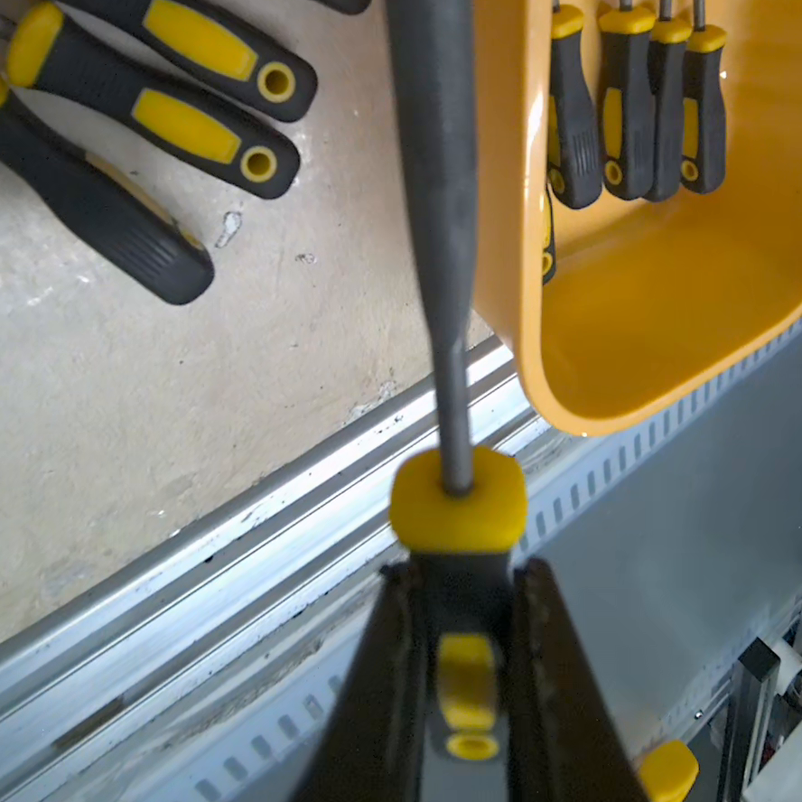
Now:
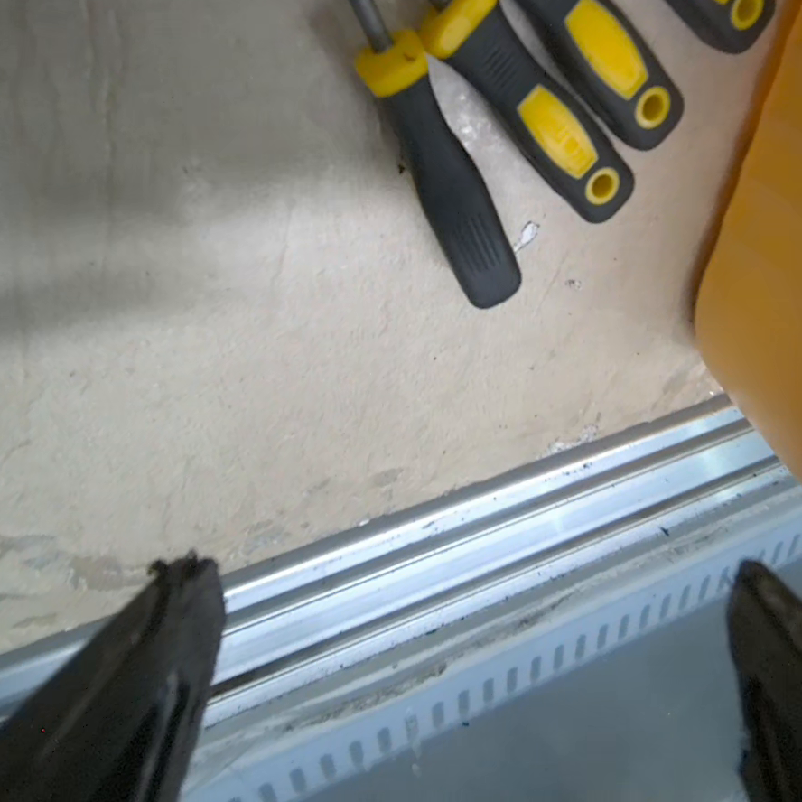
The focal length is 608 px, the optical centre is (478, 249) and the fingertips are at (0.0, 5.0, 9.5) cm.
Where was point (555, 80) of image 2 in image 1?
[175, 78]
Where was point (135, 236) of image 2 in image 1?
out of view
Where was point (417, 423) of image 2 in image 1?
[191, 426]
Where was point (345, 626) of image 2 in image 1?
[198, 634]
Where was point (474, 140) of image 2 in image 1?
[126, 152]
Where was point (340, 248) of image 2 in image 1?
[21, 285]
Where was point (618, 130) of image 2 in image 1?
[260, 109]
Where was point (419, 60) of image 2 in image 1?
out of view
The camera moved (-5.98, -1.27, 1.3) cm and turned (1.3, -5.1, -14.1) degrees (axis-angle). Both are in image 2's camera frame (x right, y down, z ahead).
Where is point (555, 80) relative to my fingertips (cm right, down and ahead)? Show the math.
Match in image 1: (175, 78)
Lens distortion: small
With the camera's turn undone = (175, 78) rotated by (-1.3, 5.1, 14.1) degrees = (287, 39)
Parallax in x = 287 - 555 = -268 px
Pixels from centre = 287 - 478 = -191 px
Depth = (focal length * move right - pixels from centre * move ahead) / parallax = (608 * (-5.98) - (-191) * 1.3) / (-268) = (-3635.84 - (-248.3)) / (-268) = -3387.54 / (-268) = 12.6 cm
Right of the camera ≈ 1.6 cm
Down from the camera ≈ -3.3 cm
Offset = (right, down, depth) - fingertips = (1.6, -3.3, 12.6) - (0.0, 5.0, 9.5) = (1.6, -8.3, 3.1) cm
Would the fingertips close on that exact spot? no
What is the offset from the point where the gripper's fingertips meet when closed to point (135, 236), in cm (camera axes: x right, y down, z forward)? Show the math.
Match in image 1: out of view, so can't triangulate
Estimated depth ≈ 11.5 cm
Right of the camera = (x - centre x) * depth / focal length = (135 - 478) * 11.5 / 608 = -6.5 cm
Down from the camera = (y - centre y) * depth / focal length = (236 - 249) * 11.5 / 608 = -0.2 cm
Offset = (right, down, depth) - fingertips = (-6.5, -0.2, 11.5) - (0.0, 5.0, 9.5) = (-6.5, -5.2, 2.0) cm
Would the fingertips close on that exact spot? no
